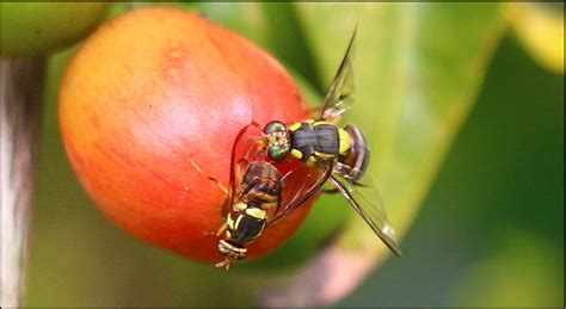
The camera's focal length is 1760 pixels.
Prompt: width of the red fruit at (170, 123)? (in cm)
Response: 1.5 centimetres.

